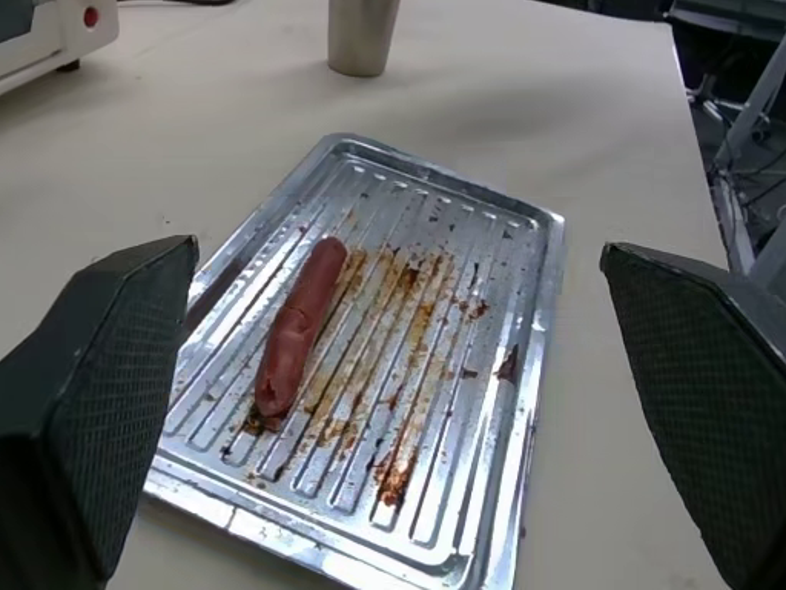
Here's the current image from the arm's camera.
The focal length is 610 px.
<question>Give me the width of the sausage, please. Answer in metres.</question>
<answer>About 0.018 m.</answer>
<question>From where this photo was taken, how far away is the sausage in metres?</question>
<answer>About 0.237 m.</answer>
